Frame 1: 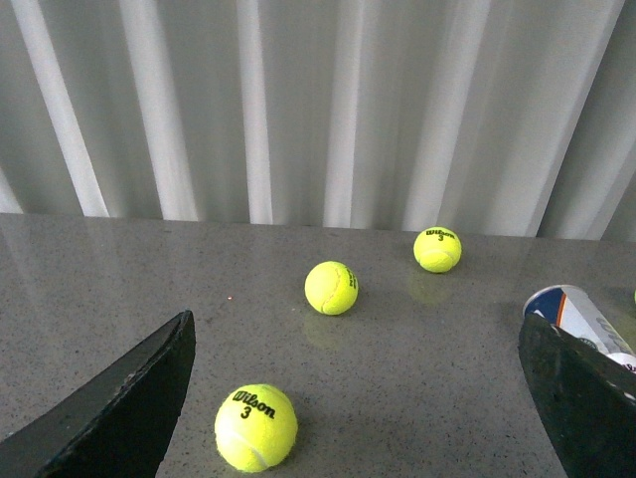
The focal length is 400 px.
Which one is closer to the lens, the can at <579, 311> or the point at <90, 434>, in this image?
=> the point at <90, 434>
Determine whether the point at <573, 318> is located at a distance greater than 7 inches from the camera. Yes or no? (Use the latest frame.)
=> yes
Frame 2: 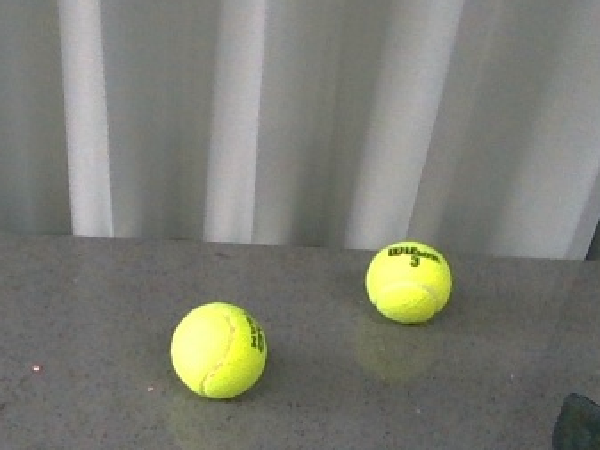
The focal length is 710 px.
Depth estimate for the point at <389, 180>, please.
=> roughly 27.4 inches
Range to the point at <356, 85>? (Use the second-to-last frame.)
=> roughly 22.5 inches
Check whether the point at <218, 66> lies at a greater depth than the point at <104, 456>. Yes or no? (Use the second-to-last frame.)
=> yes
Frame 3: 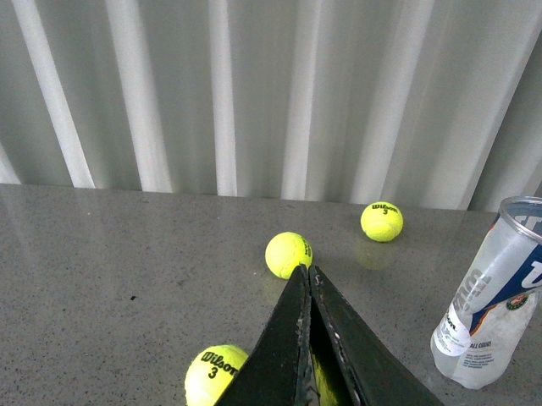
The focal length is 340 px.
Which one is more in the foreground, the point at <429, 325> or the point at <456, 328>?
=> the point at <456, 328>
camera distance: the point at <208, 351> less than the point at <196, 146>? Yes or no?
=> yes
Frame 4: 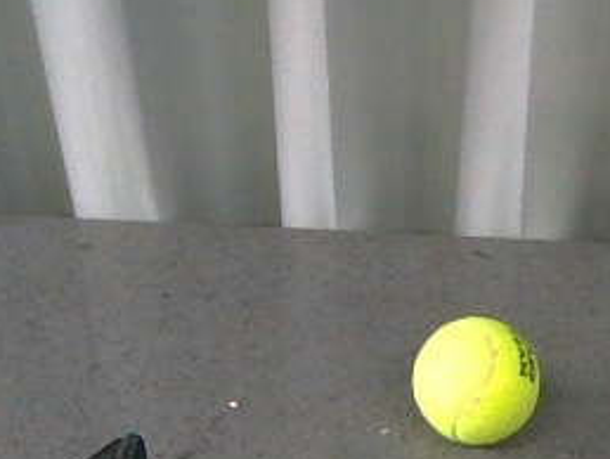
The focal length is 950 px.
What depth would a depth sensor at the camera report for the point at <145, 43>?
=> roughly 26.2 inches
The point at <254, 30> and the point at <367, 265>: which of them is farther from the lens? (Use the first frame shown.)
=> the point at <367, 265>
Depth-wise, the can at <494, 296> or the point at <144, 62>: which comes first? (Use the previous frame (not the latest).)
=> the can at <494, 296>
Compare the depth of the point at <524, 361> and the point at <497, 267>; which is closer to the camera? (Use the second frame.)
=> the point at <524, 361>
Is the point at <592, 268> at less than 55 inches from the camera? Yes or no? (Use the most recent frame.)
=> yes
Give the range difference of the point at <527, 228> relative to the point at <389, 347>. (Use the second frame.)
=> roughly 6.6 inches
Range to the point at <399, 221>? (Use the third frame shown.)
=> roughly 22.1 inches
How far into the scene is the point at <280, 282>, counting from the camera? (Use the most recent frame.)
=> roughly 25.6 inches
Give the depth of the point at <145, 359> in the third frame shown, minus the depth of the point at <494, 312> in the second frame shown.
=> -11.6 inches
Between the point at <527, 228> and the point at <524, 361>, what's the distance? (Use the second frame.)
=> roughly 7.7 inches
